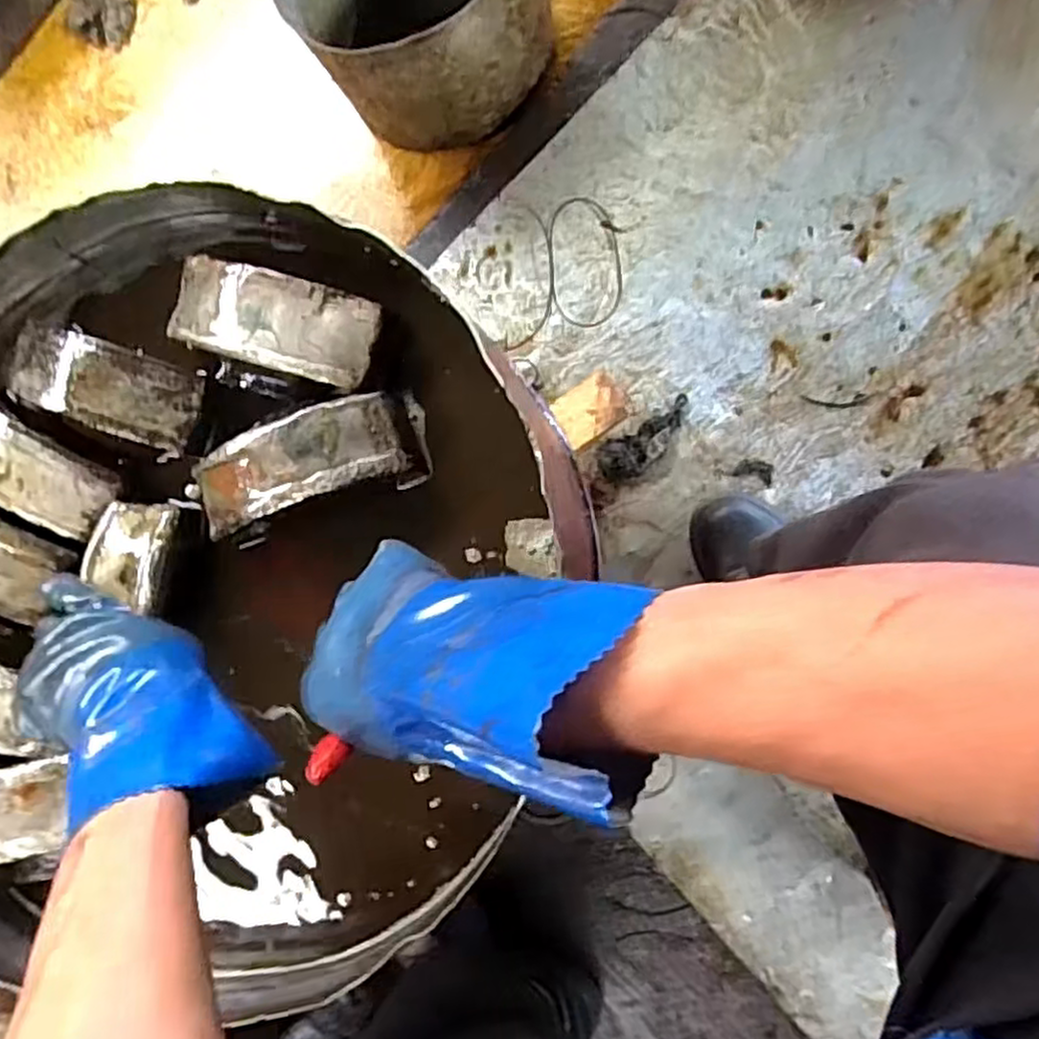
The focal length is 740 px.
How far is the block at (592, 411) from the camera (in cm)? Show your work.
Edges: (561, 430), (621, 388)
True size ~ 6.5 cm
Size in the image = sqrt((621 - 561)**2 + (430 - 388)**2) = 73 px
Distance from the camera = focal length * true size / size in the image = 740 * 6.5 / 73 = 65.9 cm
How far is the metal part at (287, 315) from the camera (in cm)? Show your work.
Edges: (178, 292), (372, 350)
True size ~ 14.2 cm
Size in the image = sqrt((372 - 178)**2 + (350 - 292)**2) = 202 px
Distance from the camera = focal length * true size / size in the image = 740 * 14.2 / 202 = 52.0 cm
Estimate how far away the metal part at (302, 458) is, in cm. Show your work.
Edges: (199, 494), (397, 421)
True size ~ 14.7 cm
Size in the image = sqrt((397 - 199)**2 + (494 - 421)**2) = 211 px
Distance from the camera = focal length * true size / size in the image = 740 * 14.7 / 211 = 51.6 cm
